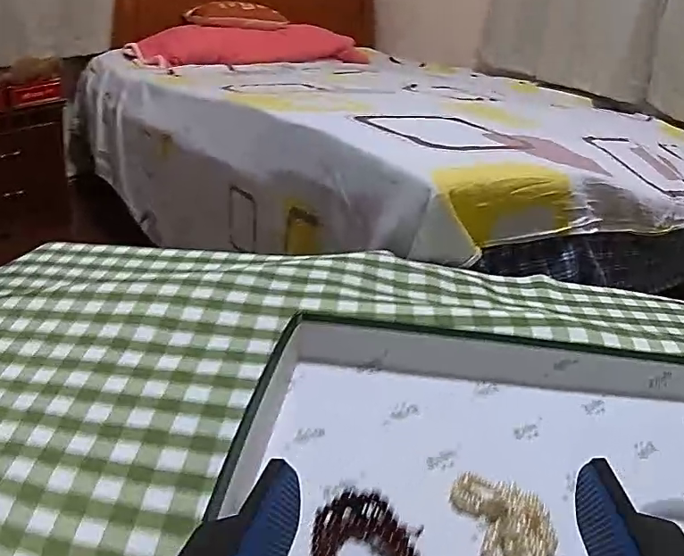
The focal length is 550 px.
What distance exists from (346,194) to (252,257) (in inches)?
6.19

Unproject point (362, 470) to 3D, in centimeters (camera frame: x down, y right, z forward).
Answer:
(9.8, 0.9, 27.0)

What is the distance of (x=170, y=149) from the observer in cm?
113.9

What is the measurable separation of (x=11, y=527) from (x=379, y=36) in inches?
115.07

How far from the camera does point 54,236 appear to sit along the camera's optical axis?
1828 millimetres

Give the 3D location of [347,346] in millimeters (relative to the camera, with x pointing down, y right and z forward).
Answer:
(44, 3, 352)

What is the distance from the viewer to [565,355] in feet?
1.088

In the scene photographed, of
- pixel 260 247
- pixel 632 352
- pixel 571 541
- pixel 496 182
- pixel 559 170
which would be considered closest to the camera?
pixel 571 541

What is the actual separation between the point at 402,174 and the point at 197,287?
254 millimetres

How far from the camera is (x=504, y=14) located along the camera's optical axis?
1.973m

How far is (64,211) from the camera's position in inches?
76.77

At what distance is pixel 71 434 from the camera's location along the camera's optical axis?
284 millimetres

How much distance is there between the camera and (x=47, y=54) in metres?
1.897

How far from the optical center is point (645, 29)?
4.986 feet

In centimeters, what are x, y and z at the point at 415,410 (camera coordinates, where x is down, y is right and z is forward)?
(7.8, 4.3, 31.8)

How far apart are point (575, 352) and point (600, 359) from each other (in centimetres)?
1.9

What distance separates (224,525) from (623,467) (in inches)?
10.40

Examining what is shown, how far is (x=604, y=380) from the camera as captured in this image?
332 mm

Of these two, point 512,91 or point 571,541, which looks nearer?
point 571,541

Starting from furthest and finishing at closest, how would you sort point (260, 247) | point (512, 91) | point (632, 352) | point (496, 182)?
point (512, 91)
point (260, 247)
point (496, 182)
point (632, 352)

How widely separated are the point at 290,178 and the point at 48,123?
4.994ft

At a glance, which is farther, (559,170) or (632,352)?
(559,170)

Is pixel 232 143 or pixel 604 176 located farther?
pixel 232 143
